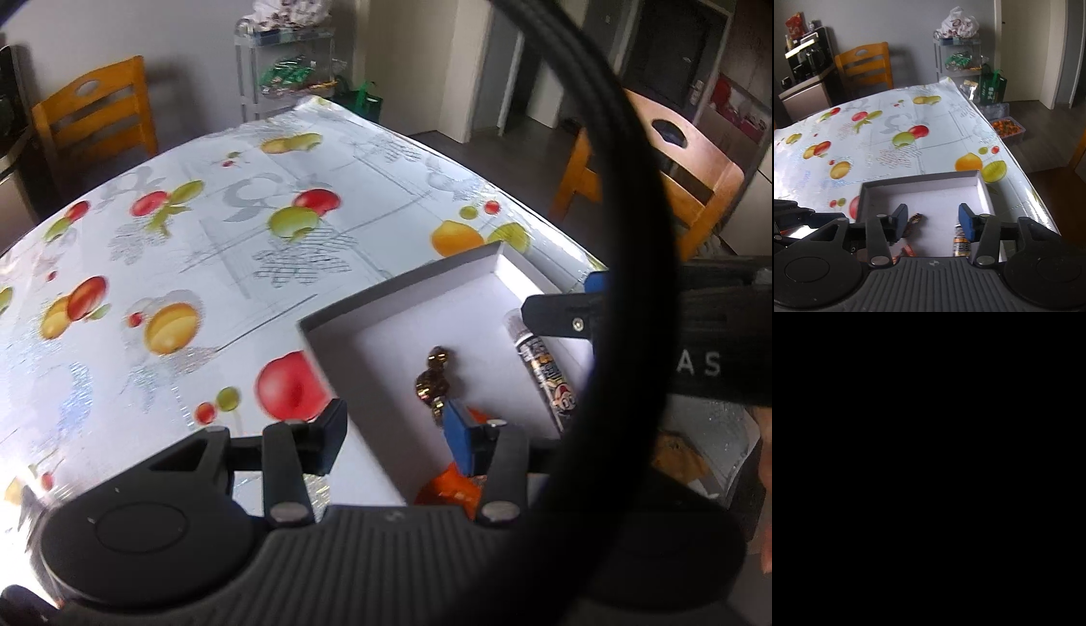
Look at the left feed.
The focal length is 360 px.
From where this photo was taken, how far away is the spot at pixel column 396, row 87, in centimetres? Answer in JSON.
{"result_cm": 174}
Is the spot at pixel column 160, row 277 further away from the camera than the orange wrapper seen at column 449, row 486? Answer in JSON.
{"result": true}
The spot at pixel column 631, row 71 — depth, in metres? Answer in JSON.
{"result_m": 2.34}
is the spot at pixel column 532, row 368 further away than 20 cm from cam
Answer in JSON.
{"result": true}
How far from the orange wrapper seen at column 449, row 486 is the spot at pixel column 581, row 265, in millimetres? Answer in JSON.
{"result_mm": 240}
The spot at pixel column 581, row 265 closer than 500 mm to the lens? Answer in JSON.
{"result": true}
